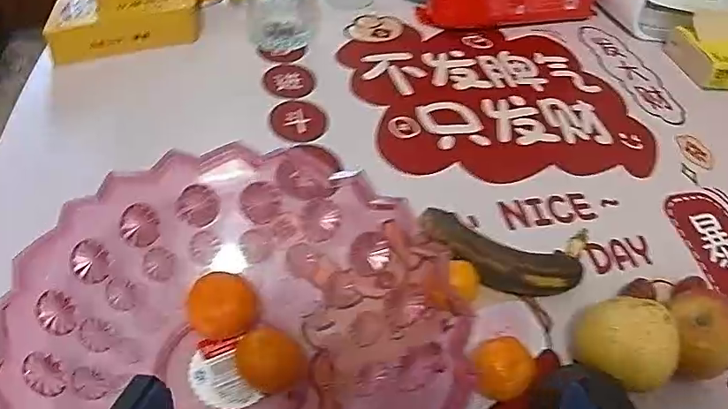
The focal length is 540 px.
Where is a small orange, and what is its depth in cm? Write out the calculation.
Position in the image: (504, 366)
Edge pixels: (498, 336), (510, 399)
Size in the image = √((510 − 498)² + (399 − 336)²) = 64 px
Physical size ≈ 4.0 cm
Distance from the camera = focal length × physical size / size in the image = 540 × 4.0 / 64 = 33.8 cm
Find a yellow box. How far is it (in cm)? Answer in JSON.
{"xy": [131, 15], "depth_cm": 53.1}
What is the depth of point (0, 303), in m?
0.27
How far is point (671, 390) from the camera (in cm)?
34.4
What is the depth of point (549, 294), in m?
0.38
